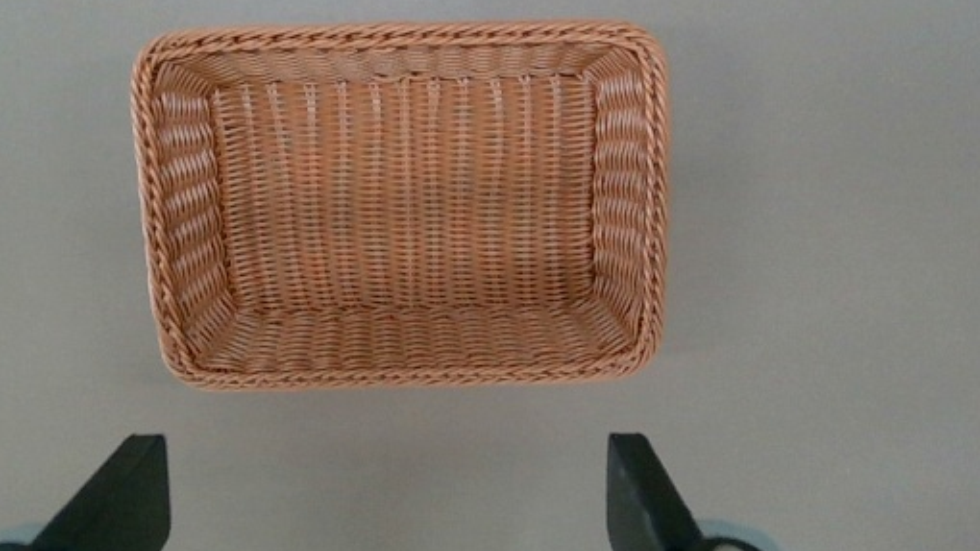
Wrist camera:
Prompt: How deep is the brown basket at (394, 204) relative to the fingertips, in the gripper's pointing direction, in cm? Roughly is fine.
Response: approximately 38 centimeters

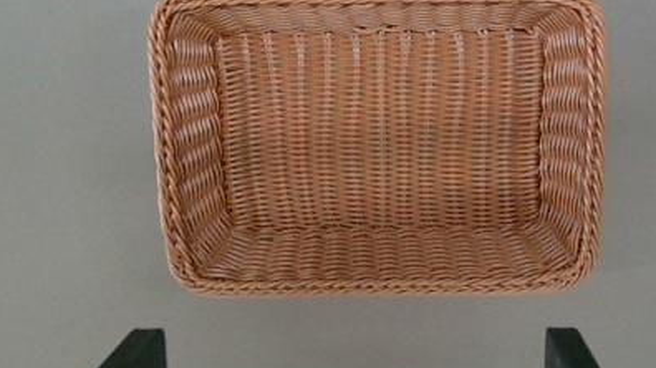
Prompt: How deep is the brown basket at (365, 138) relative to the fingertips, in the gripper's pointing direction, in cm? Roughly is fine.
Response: approximately 38 centimeters

